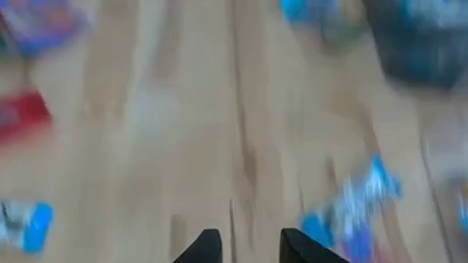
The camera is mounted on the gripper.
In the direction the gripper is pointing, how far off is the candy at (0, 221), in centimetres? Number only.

14.3

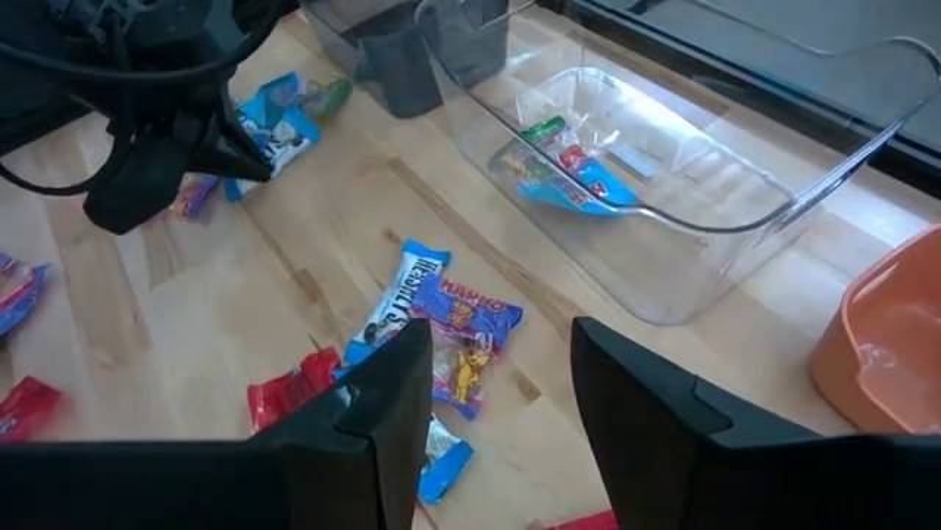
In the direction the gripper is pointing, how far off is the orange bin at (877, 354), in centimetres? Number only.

11.8

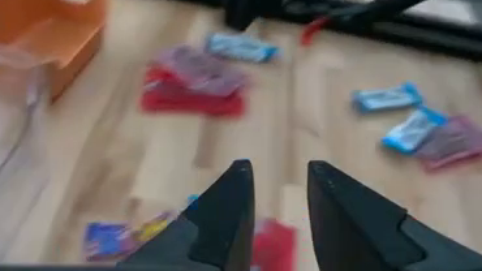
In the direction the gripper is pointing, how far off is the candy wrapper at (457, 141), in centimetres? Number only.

33.5

